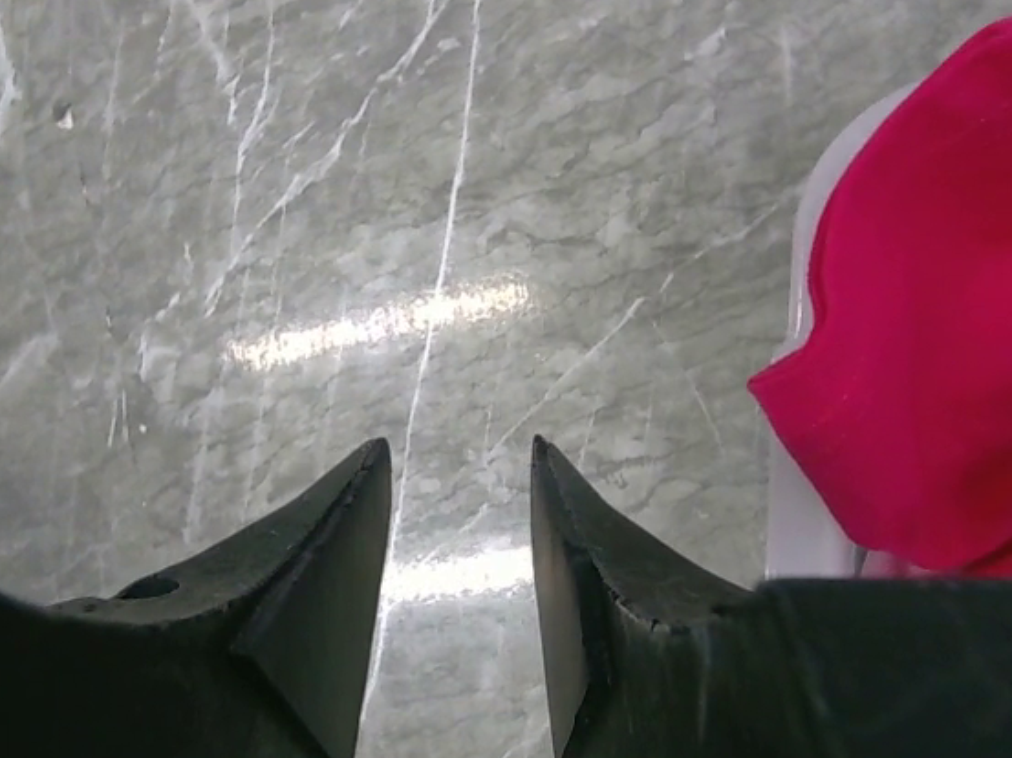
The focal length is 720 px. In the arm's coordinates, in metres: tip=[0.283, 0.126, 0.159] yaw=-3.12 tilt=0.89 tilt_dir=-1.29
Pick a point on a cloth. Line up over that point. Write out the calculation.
Cloth: at (914, 403)
Spot straight below the gripper: (587, 406)
Gap right in the image ≈ 0.093 m
Gap up in the image ≈ 0.011 m
Image right, in the arm's axes = (cos(yaw), sin(yaw)) = (cos(-3.12), sin(-3.12)) = (-1.000, -0.022)
Image up, in the arm's axes = (-sin(yaw), cos(yaw)) = (0.022, -1.000)
Move = gap right * image right + gap up * image up = 0.093 * (-1.000, -0.022) + 0.011 * (0.022, -1.000) = (-0.093, -0.013) m
Target = tip + move = (0.283, 0.126) + (-0.093, -0.013) = (0.190, 0.113) m
Length of the move = sqrt((-0.093)^2 + (-0.013)^2) = 0.094 m
Lined up before moving (within 0.02 m)? 0.094 >= 0.02, so no
